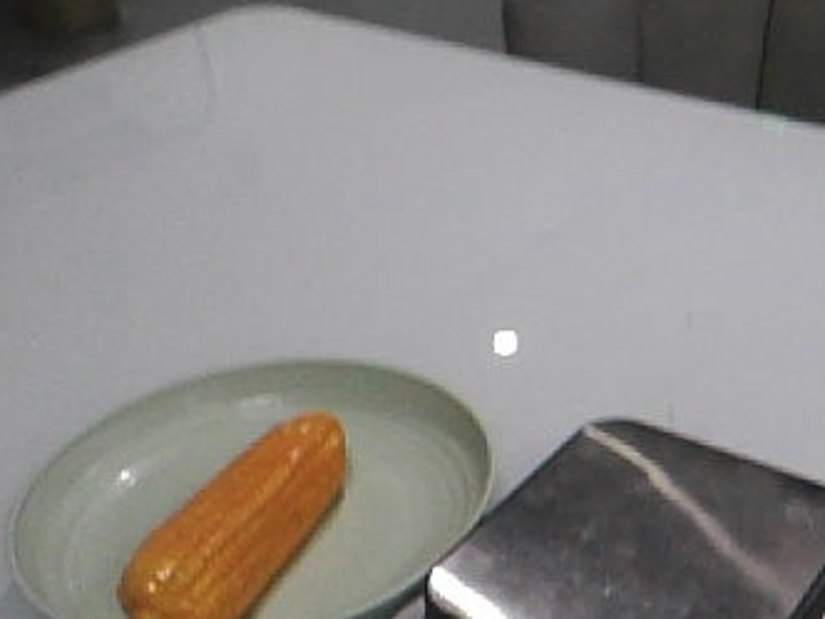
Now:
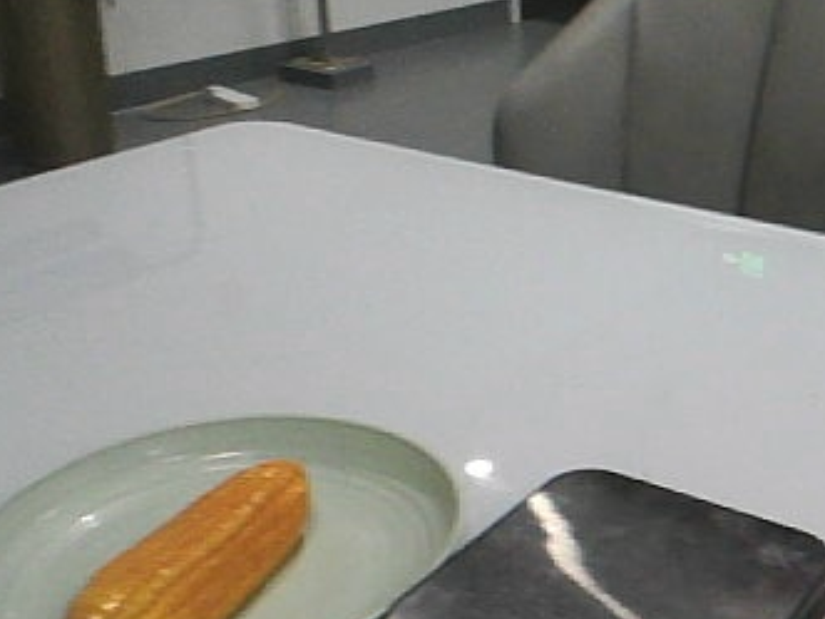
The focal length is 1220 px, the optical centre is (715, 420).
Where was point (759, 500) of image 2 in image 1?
[783, 445]
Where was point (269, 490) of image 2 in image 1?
[307, 446]
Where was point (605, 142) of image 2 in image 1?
[619, 23]
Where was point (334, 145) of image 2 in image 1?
[343, 39]
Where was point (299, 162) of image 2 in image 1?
[309, 61]
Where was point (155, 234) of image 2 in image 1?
[170, 149]
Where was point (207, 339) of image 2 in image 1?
[231, 268]
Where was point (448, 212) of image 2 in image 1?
[463, 116]
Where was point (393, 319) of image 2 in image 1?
[414, 241]
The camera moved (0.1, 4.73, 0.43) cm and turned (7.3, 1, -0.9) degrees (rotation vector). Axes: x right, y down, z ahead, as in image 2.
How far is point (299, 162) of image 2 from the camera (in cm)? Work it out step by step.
Match in image 1: (309, 61)
Lens distortion: small
Corrected for the turn = (309, 61) rotated by (-7.3, -1, 0.9) degrees = (302, 217)
Parallax in y = 217 − 162 = 55 px
Pixels from centre = 217 − 420 = -203 px
Depth = (focal length × move down − pixels from centre × move ahead) / parallax = (1220 × 4.73 − (-203) × 0.43) / 55 = (5770.6 − (-87.29)) / 55 = 5857.89 / 55 = 106.5 cm
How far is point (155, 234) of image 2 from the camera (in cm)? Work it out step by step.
Match in image 1: (170, 149)
Lens distortion: small
Corrected for the turn = (170, 149) rotated by (-7.3, -1, 0.9) degrees = (159, 298)
Parallax in y = 298 − 234 = 64 px
Pixels from centre = 298 − 420 = -122 px
Depth = (focal length × move down − pixels from centre × move ahead) / parallax = (1220 × 4.73 − (-122) × 0.43) / 64 = (5770.6 − (-52.46)) / 64 = 5823.06 / 64 = 91.0 cm
